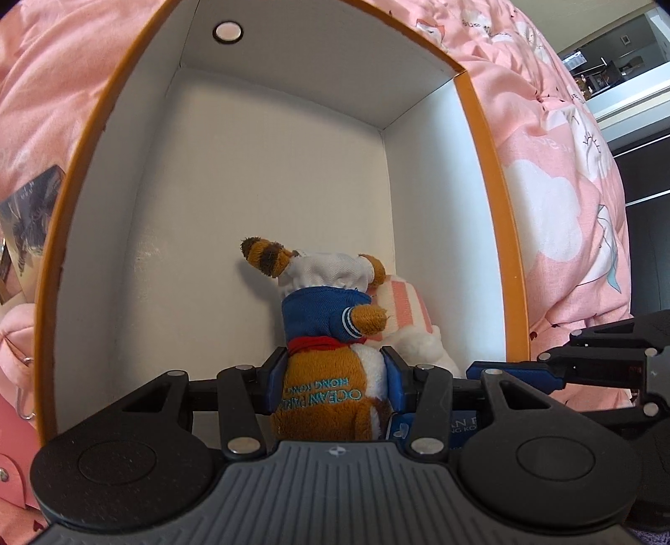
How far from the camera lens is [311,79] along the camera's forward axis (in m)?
0.22

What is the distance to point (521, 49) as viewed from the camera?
0.46m

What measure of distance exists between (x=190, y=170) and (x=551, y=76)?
0.84m

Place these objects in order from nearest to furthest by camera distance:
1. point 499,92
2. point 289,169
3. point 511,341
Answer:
point 511,341 < point 289,169 < point 499,92

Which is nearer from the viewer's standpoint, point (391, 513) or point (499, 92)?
point (391, 513)

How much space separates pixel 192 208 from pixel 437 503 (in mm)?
197

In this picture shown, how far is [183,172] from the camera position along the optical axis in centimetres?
18.1

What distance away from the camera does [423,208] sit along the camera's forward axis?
0.24m

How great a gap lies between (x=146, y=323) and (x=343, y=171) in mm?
188

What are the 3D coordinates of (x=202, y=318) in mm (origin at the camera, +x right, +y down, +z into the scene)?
(-80, 24, 173)

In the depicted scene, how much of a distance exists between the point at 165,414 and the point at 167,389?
0.71 inches

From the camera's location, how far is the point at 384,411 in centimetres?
11.8

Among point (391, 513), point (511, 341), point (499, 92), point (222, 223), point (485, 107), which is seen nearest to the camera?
point (391, 513)

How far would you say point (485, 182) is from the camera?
0.19 meters

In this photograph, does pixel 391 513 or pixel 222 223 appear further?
pixel 222 223

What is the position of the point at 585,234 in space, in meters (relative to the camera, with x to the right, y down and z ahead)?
(0.222, -0.039, 0.210)

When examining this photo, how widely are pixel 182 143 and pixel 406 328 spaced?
19.2cm

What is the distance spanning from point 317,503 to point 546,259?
247mm

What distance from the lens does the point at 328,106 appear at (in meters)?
0.26

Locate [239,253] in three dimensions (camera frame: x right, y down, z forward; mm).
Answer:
(-62, -17, 194)

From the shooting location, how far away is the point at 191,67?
0.621ft

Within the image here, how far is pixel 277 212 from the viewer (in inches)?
8.43
